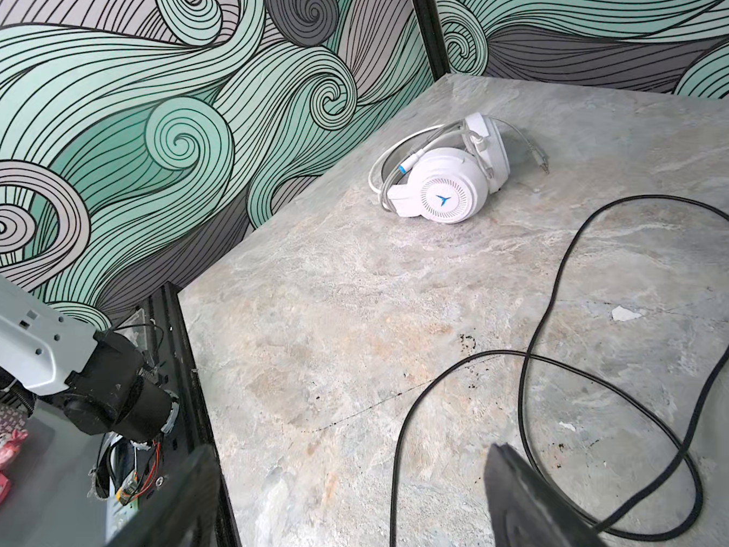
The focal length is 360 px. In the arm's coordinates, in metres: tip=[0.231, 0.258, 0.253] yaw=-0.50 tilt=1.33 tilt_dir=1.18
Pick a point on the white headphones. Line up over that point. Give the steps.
White headphones: pixel (452, 179)
Going straight down, the gripper lands: below the image
Offset right in the image ≈ 0.068 m
Offset up in the image ≈ 0.346 m
Image right, in the arm's axes = (cos(yaw), sin(yaw)) = (cos(-0.50), sin(-0.50)) = (0.878, -0.479)
Image up, in the arm's axes = (-sin(yaw), cos(yaw)) = (0.479, 0.878)
Move = offset right × image right + offset up × image up = 0.068 × (0.878, -0.479) + 0.346 × (0.479, 0.878) = (0.225, 0.271) m
New position = tip + move = (0.231, 0.258) + (0.225, 0.271) = (0.456, 0.529) m
Length of the move = √(0.225² + 0.271²) = 0.352 m
Lined up already (within 0.02 m)? 0.352 ≥ 0.02, so no
